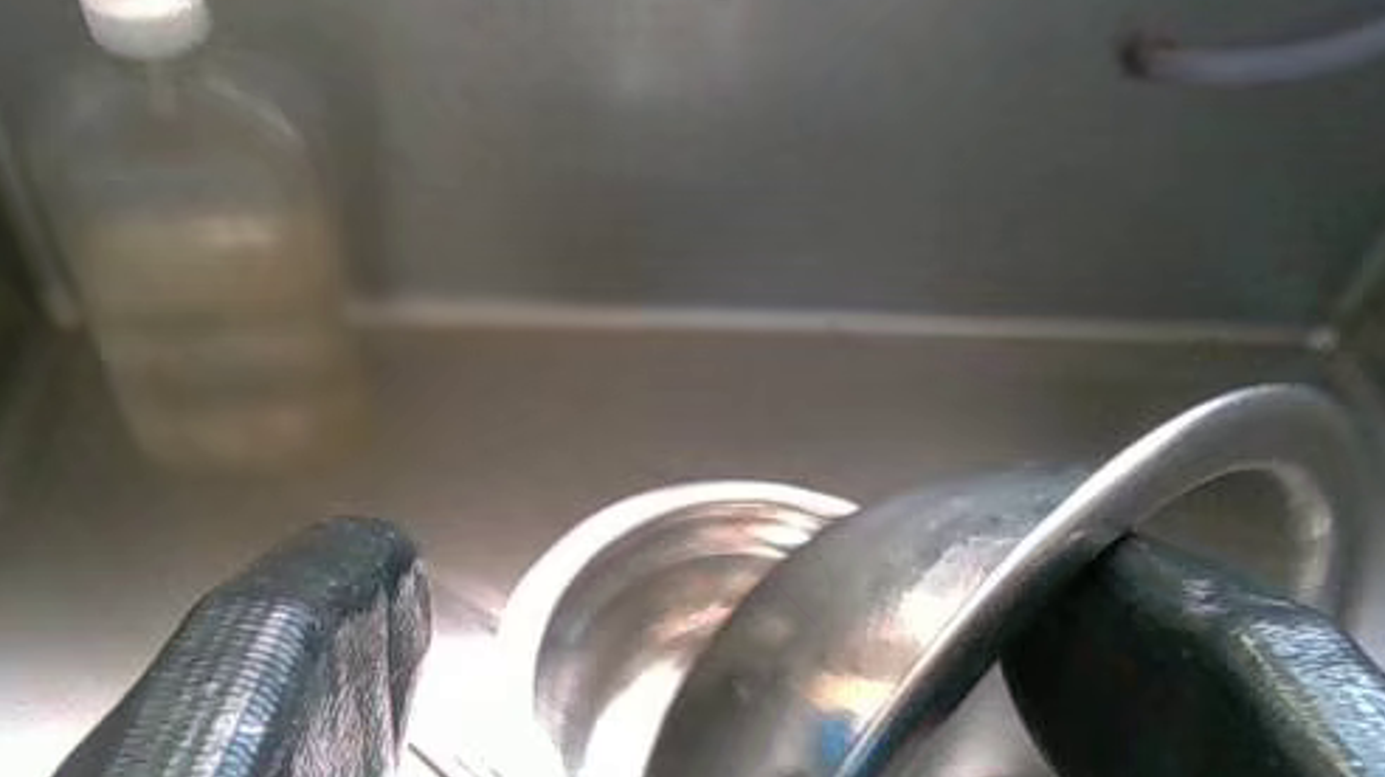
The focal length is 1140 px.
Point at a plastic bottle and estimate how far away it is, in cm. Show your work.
Location: (181, 192)
Edges: (59, 245), (308, 154)
Apparent size = √((308 - 59)² + (245 - 154)²) = 265 px
Real size ≈ 7.5 cm
Distance = focal length × real size / apparent size = 1140 × 7.5 / 265 = 32.3 cm
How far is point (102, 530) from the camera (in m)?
0.344
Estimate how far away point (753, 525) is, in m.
0.331
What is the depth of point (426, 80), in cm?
34.1
